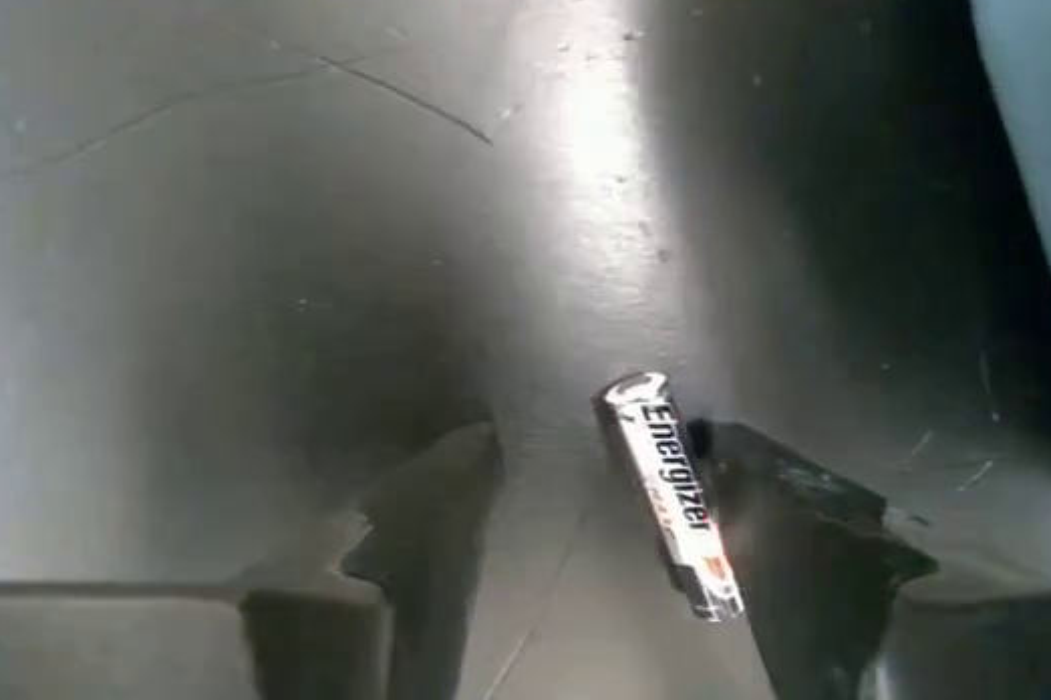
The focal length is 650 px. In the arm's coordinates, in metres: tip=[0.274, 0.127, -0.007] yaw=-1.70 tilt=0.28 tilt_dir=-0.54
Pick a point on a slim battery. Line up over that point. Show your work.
Slim battery: at (639, 417)
Going straight down, the gripper lands at: (591, 444)
Error right in the picture ~ 0.008 m
Error up in the picture ~ 0.005 m
Picture right, in the arm's axes = (cos(yaw), sin(yaw)) = (cos(-1.70), sin(-1.70)) = (-0.129, -0.992)
Picture up, in the arm's axes = (-sin(yaw), cos(yaw)) = (0.992, -0.129)
Move = error right * picture right + error up * picture up = 0.008 * (-0.129, -0.992) + 0.005 * (0.992, -0.129) = (0.004, -0.009) m
Target = tip + move = (0.274, 0.127) + (0.004, -0.009) = (0.278, 0.118) m
Distance to move = sqrt(0.004**2 + (-0.009)**2) = 0.010 m
Lined up to begin with (within 0.02 m)? 0.010 < 0.02, so yes
